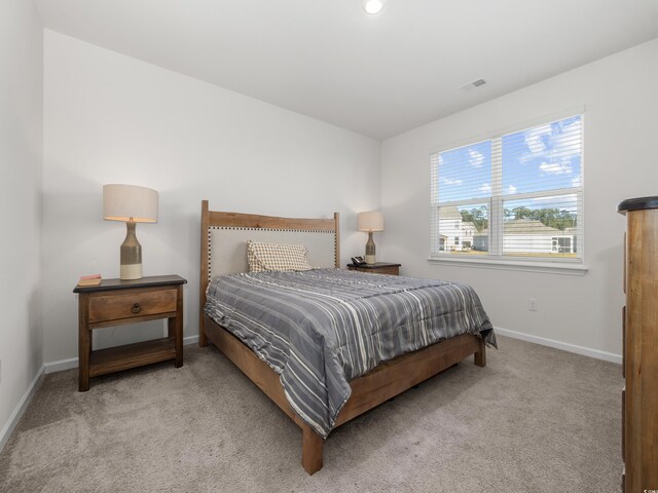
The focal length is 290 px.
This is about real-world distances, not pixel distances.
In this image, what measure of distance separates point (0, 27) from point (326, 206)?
306cm

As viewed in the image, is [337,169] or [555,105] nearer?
[555,105]

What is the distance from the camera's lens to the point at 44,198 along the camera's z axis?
88.3 inches

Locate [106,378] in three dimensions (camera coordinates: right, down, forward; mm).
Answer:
(-1632, 969, 2141)

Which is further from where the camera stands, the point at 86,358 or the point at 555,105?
the point at 555,105

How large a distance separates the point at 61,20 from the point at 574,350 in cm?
504

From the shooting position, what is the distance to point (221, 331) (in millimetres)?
2355

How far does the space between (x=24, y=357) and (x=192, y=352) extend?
43.5 inches

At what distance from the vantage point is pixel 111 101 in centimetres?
250

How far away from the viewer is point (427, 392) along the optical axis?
1971 millimetres

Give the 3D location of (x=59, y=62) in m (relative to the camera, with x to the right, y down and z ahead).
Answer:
(-2.12, -1.45, 2.29)

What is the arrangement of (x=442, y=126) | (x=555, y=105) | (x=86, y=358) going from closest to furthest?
(x=86, y=358) → (x=555, y=105) → (x=442, y=126)

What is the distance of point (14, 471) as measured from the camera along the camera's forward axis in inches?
49.9

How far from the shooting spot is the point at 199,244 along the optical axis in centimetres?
296

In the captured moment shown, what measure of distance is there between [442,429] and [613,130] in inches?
112

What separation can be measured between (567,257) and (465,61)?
2.06m

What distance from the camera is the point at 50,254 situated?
2.26 metres

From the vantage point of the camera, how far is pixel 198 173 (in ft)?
9.72

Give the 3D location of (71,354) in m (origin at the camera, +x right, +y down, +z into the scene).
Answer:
(-2.06, 0.87, 2.34)

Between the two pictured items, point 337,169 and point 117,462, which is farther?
point 337,169

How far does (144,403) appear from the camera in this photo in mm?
1831

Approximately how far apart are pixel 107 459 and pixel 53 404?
2.60 feet

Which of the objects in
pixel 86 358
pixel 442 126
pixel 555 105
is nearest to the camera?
pixel 86 358
